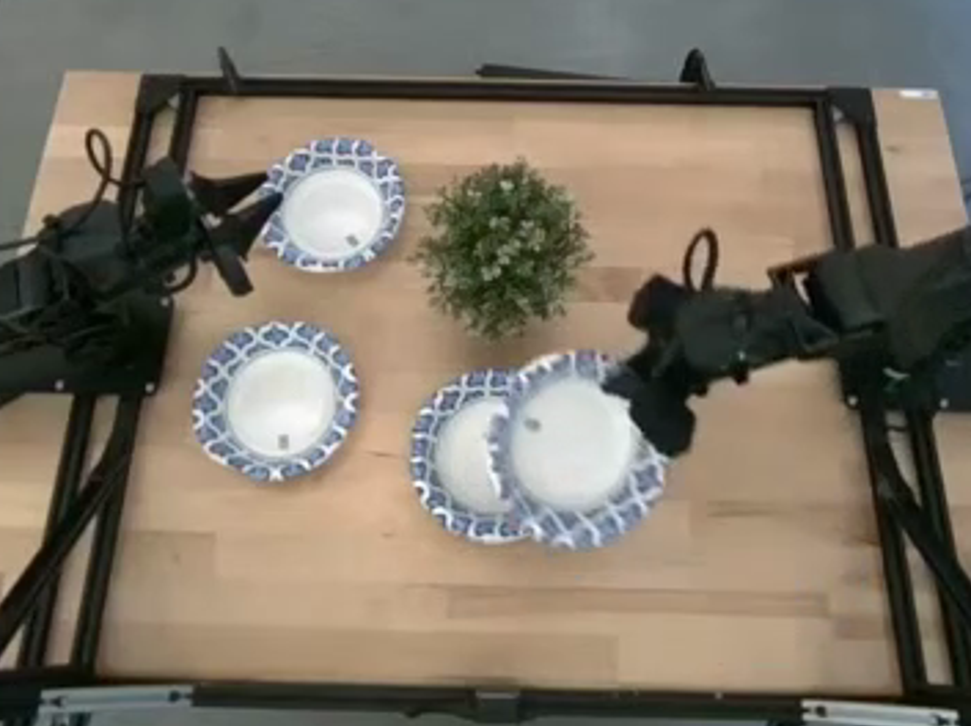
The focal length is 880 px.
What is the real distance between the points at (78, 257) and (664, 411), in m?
0.534
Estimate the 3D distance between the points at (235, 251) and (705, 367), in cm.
45.7
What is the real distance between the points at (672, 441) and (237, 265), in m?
0.438
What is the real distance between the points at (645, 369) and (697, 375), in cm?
4.8
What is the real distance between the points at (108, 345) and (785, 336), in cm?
68.5
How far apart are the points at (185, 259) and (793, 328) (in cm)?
58.8
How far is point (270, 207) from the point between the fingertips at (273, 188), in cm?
3.0
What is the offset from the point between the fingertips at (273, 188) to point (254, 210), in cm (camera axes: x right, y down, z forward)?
-1.2, 2.5, -3.3
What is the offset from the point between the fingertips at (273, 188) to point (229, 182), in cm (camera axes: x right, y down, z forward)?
-4.5, -0.5, -0.8
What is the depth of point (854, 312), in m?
0.689
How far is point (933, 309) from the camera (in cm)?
89.3
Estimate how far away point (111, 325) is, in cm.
92.4
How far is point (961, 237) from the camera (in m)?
0.689
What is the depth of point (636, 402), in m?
0.751
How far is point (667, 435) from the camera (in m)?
0.744
